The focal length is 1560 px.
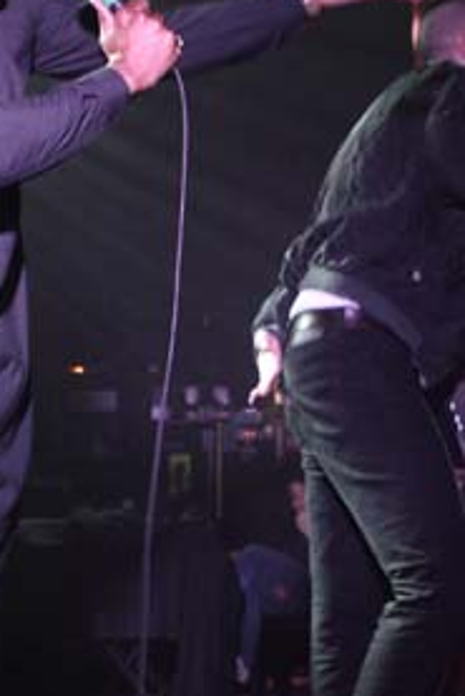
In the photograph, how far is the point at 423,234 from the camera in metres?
3.28

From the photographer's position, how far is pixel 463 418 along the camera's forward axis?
6850mm

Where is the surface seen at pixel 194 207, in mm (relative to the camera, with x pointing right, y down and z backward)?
(-336, -1254, -13860)

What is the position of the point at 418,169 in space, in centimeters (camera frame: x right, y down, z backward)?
(39, -38, -329)

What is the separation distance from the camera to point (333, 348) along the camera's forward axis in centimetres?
318

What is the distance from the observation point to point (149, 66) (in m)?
2.48

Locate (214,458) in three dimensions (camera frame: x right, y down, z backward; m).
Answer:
(-0.11, 0.71, -10.09)

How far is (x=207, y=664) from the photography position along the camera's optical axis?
726cm

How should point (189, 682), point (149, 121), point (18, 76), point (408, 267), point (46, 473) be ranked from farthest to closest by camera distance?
point (149, 121), point (46, 473), point (189, 682), point (408, 267), point (18, 76)

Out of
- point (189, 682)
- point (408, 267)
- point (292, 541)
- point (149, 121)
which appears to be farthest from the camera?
point (149, 121)

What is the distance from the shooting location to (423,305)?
3.22 metres

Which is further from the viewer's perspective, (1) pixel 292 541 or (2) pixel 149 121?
(2) pixel 149 121

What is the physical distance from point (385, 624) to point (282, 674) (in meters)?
6.18

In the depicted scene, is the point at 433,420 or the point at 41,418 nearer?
the point at 433,420

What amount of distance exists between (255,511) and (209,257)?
14.7 feet

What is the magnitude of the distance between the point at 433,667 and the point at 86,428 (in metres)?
8.37

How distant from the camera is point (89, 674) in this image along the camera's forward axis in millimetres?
7583

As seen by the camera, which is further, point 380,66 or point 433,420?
point 380,66

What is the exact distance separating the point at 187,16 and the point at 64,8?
24 cm

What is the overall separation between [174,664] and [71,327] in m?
5.58

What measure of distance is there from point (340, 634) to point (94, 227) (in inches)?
405

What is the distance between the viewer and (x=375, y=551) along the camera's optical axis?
3075mm

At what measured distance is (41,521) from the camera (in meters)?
8.00
